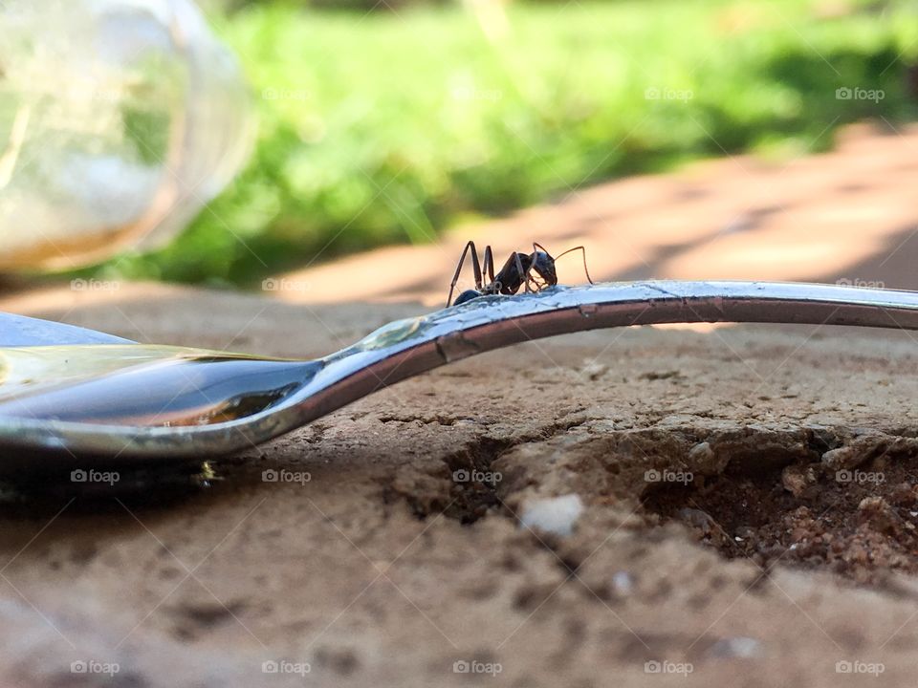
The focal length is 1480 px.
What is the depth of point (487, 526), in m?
0.10
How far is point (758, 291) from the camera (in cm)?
11.0
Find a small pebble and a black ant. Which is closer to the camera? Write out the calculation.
Small pebble: pixel (553, 514), depth ≈ 10.0 cm
Black ant: pixel (510, 272), depth ≈ 12.5 cm
Comparison: 10.0 < 12.5
Closer to the camera: small pebble
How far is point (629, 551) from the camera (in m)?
0.10
